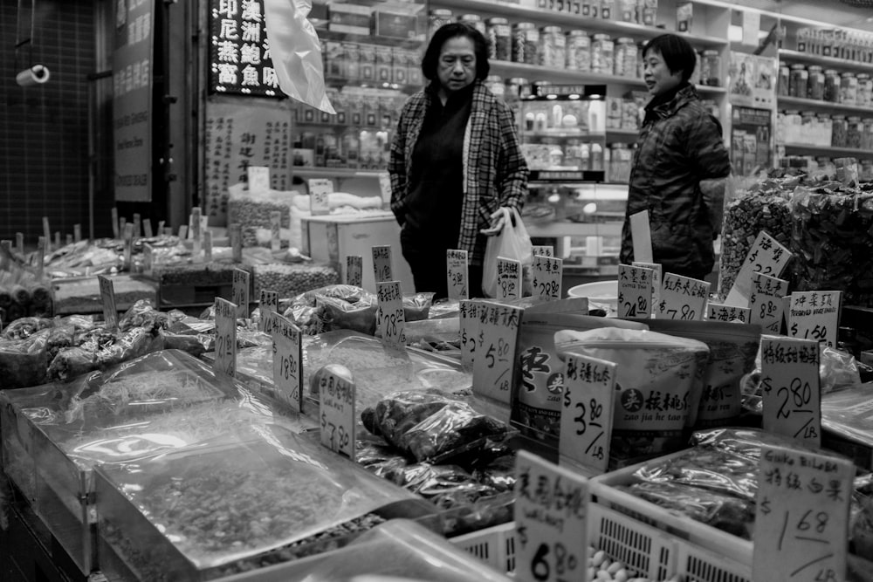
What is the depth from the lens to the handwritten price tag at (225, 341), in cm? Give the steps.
Edge pixels: (225, 299), (224, 374)
Physical size across the view ≈ 14.2 cm
Size in the image = √((225 - 224)² + (374 - 299)²) = 75 px
Focal length ≈ 820 px
Distance = focal length × physical size / size in the image = 820 × 14.2 / 75 = 155.3 cm
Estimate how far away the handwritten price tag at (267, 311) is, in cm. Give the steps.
Edge pixels: (270, 290), (265, 332)
Physical size across the view ≈ 8.8 cm
Size in the image = √((270 - 265)² + (332 - 290)²) = 42 px
Distance = focal length × physical size / size in the image = 820 × 8.8 / 42 = 171.8 cm
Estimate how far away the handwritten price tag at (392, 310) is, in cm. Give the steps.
Edge pixels: (390, 281), (392, 345)
Physical size across the view ≈ 13.5 cm
Size in the image = √((392 - 390)² + (345 - 281)²) = 64 px
Distance = focal length × physical size / size in the image = 820 × 13.5 / 64 = 173.0 cm
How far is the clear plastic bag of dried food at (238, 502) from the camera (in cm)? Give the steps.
Edge pixels: (98, 562), (388, 482)
Physical size across the view ≈ 33.8 cm
Size in the image = √((388 - 98)² + (562 - 482)²) = 301 px
Distance = focal length × physical size / size in the image = 820 × 33.8 / 301 = 92.1 cm
